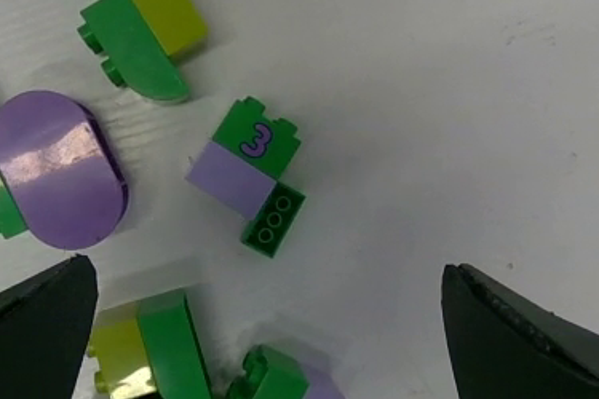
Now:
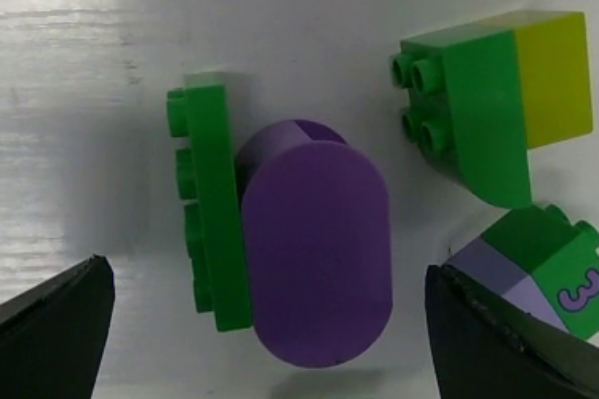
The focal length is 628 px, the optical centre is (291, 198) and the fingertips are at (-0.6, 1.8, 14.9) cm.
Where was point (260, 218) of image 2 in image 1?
[4, 154]
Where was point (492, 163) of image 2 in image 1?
[146, 72]
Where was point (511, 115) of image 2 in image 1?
[146, 38]
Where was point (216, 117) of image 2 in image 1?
out of view
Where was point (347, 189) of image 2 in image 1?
[53, 115]
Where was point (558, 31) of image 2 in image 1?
out of view
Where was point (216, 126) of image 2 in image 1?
out of view
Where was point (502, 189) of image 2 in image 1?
[160, 86]
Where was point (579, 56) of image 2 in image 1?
out of view
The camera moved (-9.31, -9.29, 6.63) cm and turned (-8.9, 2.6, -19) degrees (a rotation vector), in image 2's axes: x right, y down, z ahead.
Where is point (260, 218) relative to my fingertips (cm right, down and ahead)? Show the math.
Same point in image 1: (4, 154)
Lens distortion: small
Corrected for the turn = (4, 154) rotated by (8.9, -2.6, 19) degrees = (7, -49)
Shift in y = -49 - 218 = -267 px
Pixels from centre = -49 - 198 = -247 px
Depth = (focal length * move down - pixels from centre * move ahead) / shift = (628 * (-9.29) - (-247) * 6.63) / (-267) = (-5834.12 - (-1637.61)) / (-267) = -4196.51 / (-267) = 15.7 cm
Right of the camera = (x - centre x) * depth / focal length = (260 - 291) * 15.7 / 628 = -0.8 cm
Down from the camera = (y - centre y) * depth / focal length = (218 - 198) * 15.7 / 628 = 0.5 cm
From the fingertips = (right, down, depth) - fingertips = (-0.8, 0.5, 15.7) - (-0.6, 1.8, 14.9) = (-0.2, -1.3, 0.8) cm
Would closing now pinch that exact spot? maybe
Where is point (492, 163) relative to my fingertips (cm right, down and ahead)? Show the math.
Same point in image 1: (146, 72)
Lens distortion: small
Corrected for the turn = (146, 72) rotated by (8.9, -2.6, 19) degrees = (177, -82)
Shift in x = 177 - 492 = -315 px
Pixels from centre = 177 - 291 = -114 px
Depth = (focal length * move right - pixels from centre * move ahead) / shift = (628 * (-9.31) - (-114) * 6.63) / (-315) = (-5846.68 - (-755.82)) / (-315) = -5090.86 / (-315) = 16.2 cm
Right of the camera = (x - centre x) * depth / focal length = (492 - 291) * 16.2 / 628 = 5.2 cm
Down from the camera = (y - centre y) * depth / focal length = (163 - 198) * 16.2 / 628 = -0.9 cm
From the fingertips = (right, down, depth) - fingertips = (5.2, -0.9, 16.2) - (-0.6, 1.8, 14.9) = (5.8, -2.7, 1.3) cm
Would closing now pinch that exact spot? no
